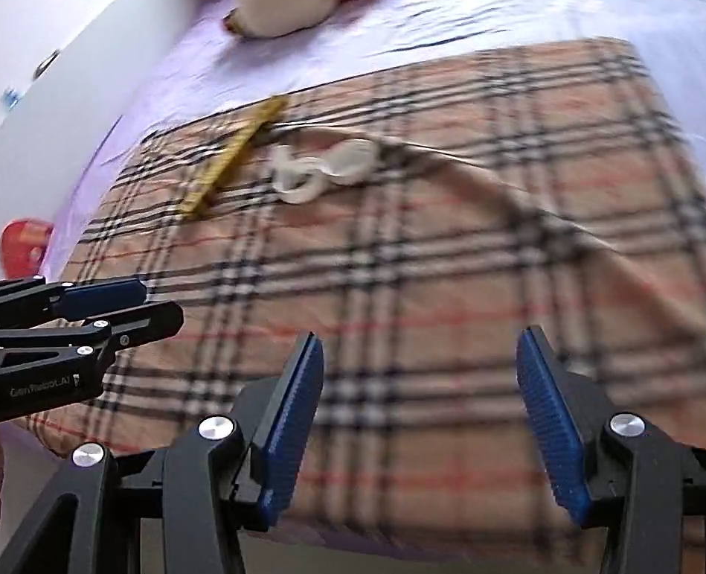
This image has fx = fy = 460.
depth reading for the surface at 413,320: 248 mm
camera-to-surface at 434,225 distance: 278 mm
the surface at 71,300 z distance from camera: 220 mm
